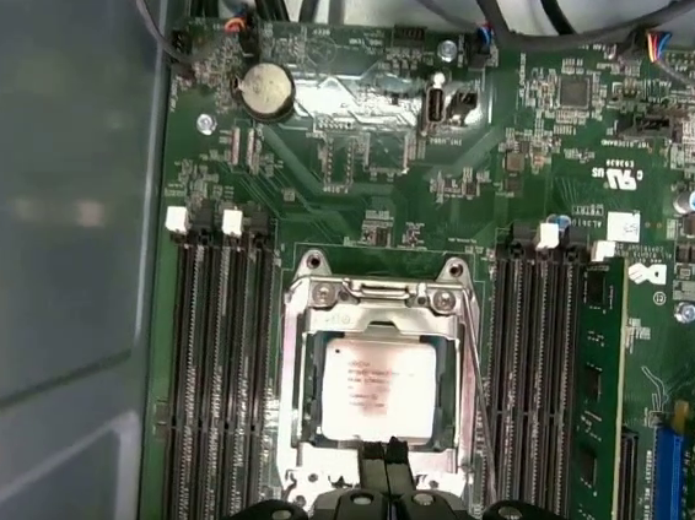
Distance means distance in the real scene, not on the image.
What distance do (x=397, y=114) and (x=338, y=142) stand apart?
2.6cm

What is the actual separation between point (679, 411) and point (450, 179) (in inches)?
4.88

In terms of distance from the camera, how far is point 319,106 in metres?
0.193

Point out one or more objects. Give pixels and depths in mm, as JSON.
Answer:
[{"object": "cpu cover", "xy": [372, 317], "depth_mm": 185}]

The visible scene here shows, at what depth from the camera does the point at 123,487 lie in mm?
185

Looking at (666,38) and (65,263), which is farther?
(666,38)

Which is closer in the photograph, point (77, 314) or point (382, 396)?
point (77, 314)

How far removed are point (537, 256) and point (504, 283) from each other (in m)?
0.016

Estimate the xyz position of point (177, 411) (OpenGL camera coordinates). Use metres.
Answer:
(-0.065, -0.058, -0.186)

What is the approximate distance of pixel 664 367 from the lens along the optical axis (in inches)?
7.53

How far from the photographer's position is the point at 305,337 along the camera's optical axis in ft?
0.614

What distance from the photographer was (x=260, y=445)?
189 millimetres

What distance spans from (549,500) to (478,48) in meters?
0.175

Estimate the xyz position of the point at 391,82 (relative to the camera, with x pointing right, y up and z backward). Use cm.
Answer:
(1.7, 7.1, -19.4)

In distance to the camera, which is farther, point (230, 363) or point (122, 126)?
point (230, 363)

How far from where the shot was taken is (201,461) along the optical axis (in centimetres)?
18.8

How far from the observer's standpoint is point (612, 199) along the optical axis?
0.193 m

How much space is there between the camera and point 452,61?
194 millimetres
